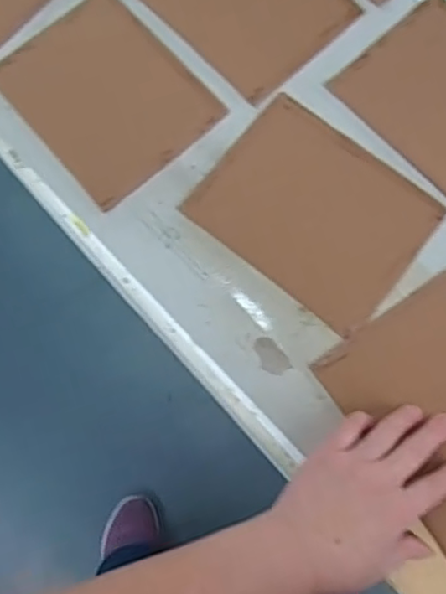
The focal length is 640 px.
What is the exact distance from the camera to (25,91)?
552 millimetres

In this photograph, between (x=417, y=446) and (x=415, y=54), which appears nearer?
(x=417, y=446)

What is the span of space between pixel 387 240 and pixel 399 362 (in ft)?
0.35

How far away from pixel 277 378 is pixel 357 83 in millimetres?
271

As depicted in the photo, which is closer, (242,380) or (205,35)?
(242,380)

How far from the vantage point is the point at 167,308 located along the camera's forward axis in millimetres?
528

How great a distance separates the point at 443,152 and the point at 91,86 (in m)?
0.31

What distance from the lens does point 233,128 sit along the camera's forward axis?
0.56 m

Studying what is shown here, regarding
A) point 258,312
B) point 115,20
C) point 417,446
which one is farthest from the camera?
point 115,20

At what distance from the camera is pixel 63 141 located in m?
0.55

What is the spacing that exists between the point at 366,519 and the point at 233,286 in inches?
8.08

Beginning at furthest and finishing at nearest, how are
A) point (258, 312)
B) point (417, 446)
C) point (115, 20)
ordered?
point (115, 20)
point (258, 312)
point (417, 446)

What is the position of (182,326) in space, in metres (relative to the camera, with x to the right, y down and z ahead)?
(-0.033, 0.023, 0.524)

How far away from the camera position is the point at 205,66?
56.5 centimetres

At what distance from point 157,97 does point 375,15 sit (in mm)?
217

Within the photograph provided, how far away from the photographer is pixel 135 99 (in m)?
0.56

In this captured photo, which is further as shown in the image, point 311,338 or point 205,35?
point 205,35

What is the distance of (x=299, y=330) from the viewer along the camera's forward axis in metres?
0.52

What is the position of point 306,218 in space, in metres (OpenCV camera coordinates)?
(0.073, -0.069, 0.552)

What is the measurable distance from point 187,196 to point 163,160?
0.04m

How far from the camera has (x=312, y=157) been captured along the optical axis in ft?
1.81

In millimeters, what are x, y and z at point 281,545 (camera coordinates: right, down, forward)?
(35, 147, 391)

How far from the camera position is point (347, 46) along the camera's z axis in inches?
22.26
